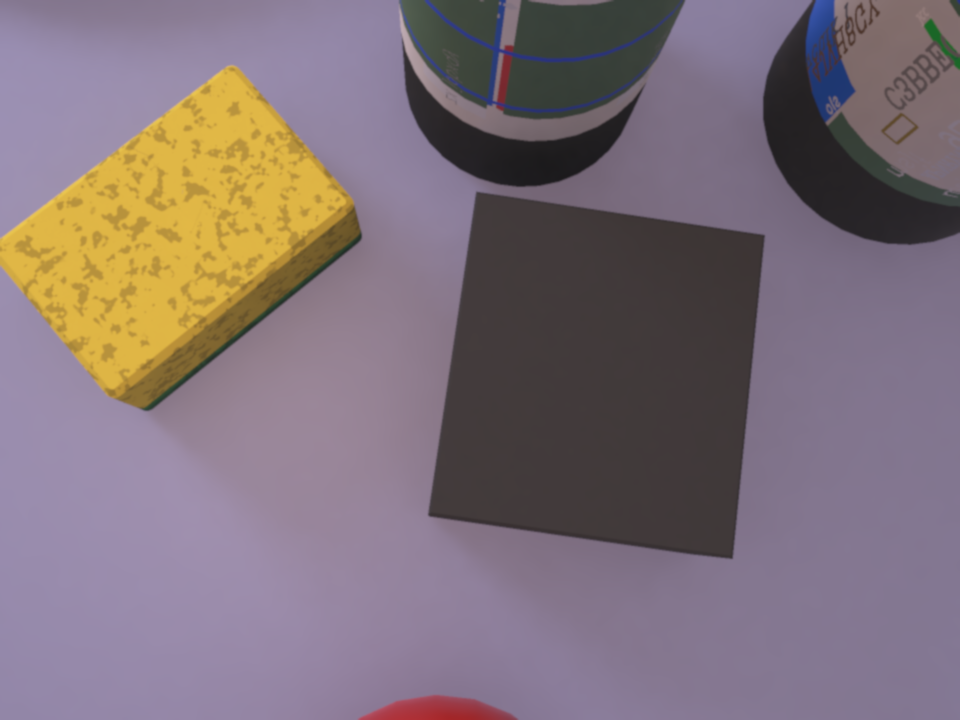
Out of the point at [765, 122] and the box seen at [600, 377], closest to the camera is the box seen at [600, 377].
Of the point at [600, 178] and the sponge seen at [181, 241], nearest the camera position is the sponge seen at [181, 241].
The point at [425, 95] is at a depth of 296 millimetres.
The depth of the point at [333, 136] is 328 millimetres.
